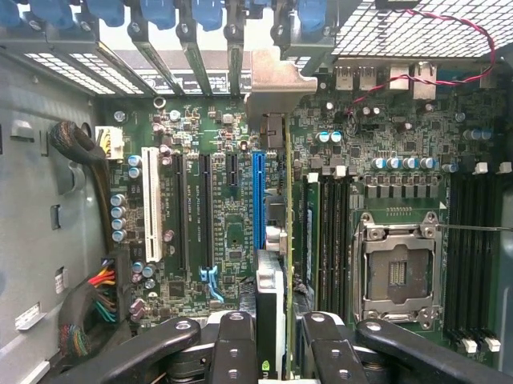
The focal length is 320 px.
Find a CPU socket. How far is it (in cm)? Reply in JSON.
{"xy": [397, 260], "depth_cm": 26.1}
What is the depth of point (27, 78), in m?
0.161
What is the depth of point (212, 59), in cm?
24.0
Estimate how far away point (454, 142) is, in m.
0.257
